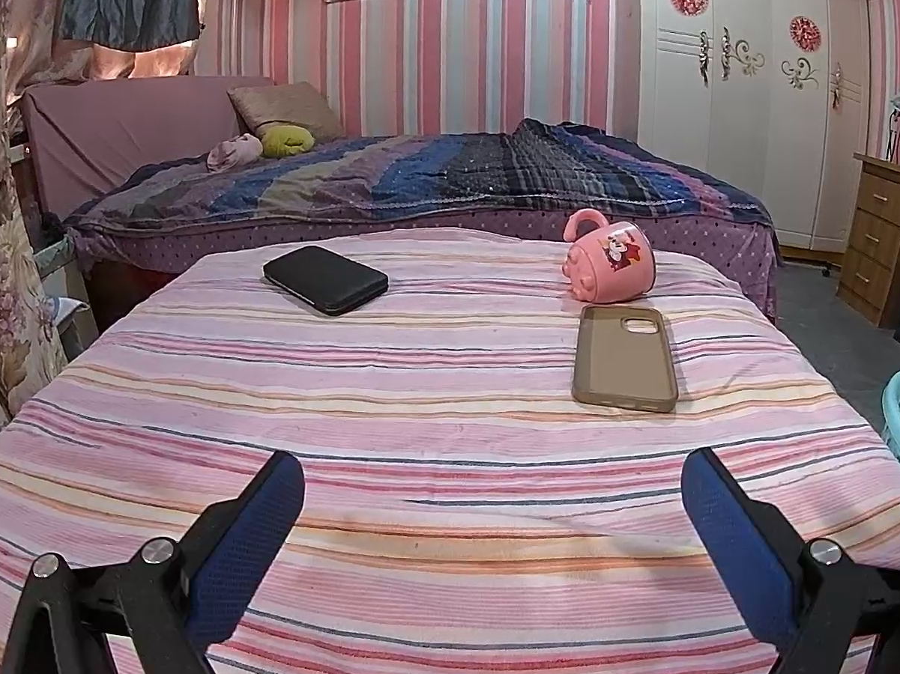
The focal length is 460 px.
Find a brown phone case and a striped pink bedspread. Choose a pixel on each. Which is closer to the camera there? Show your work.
Brown phone case: pixel (621, 368), depth ≈ 34.3 cm
Striped pink bedspread: pixel (491, 621), depth ≈ 16.6 cm
Depths: 16.6 < 34.3
Answer: striped pink bedspread
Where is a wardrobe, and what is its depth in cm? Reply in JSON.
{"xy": [742, 67], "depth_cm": 192.6}
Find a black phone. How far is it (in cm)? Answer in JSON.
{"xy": [333, 284], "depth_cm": 46.1}
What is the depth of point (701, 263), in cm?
55.9
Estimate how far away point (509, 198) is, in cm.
98.2
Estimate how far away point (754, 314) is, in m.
0.433
